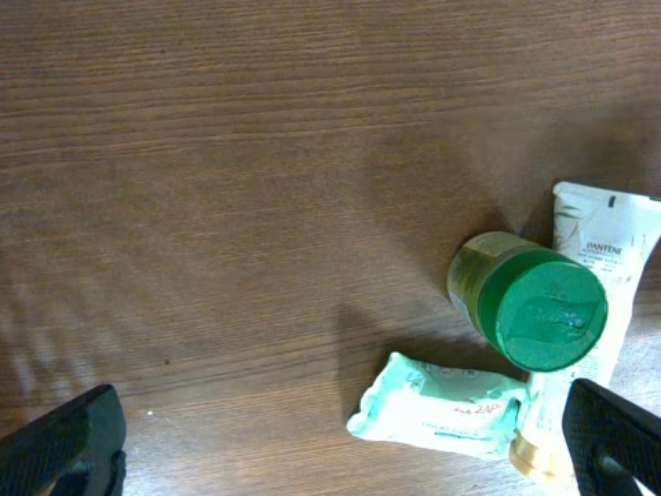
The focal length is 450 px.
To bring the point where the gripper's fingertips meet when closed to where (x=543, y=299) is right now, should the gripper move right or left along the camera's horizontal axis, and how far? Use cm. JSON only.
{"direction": "right", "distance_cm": 11.2}

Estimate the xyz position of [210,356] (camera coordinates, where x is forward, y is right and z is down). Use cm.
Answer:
(32.1, -8.5, 7.7)

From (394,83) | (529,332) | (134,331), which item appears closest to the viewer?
(529,332)

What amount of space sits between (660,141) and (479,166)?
0.133 meters

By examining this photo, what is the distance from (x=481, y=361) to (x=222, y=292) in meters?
0.198

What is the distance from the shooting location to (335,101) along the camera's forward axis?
11.34 inches

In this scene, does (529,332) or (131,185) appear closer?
(529,332)

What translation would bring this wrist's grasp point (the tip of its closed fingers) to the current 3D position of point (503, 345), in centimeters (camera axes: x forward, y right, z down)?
(14.6, 9.2, 1.9)

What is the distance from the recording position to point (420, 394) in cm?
29.5

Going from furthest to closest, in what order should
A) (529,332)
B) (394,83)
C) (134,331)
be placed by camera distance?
(134,331) → (394,83) → (529,332)

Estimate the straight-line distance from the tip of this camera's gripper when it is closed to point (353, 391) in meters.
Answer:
0.250

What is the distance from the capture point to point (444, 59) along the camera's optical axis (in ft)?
0.938

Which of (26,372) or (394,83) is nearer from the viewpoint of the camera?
(394,83)

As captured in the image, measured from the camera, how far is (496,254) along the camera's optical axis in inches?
10.76

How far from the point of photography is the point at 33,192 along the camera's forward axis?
11.40 inches

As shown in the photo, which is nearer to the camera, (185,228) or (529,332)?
(529,332)

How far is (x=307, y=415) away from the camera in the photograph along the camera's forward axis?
1.102ft

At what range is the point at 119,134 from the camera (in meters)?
0.285

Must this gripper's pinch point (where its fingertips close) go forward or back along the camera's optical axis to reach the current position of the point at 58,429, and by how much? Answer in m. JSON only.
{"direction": "back", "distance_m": 0.019}

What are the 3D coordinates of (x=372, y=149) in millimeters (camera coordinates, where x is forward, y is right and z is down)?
(296, 28, -65)

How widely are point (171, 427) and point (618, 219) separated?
1.146ft

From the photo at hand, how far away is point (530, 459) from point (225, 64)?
33.6cm

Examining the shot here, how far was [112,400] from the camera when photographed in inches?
3.68

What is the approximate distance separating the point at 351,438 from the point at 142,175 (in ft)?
0.796

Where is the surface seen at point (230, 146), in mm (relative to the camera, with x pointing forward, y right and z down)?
(290, -64, -65)

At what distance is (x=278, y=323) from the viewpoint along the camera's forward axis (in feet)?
1.044

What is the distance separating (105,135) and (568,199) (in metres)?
0.309
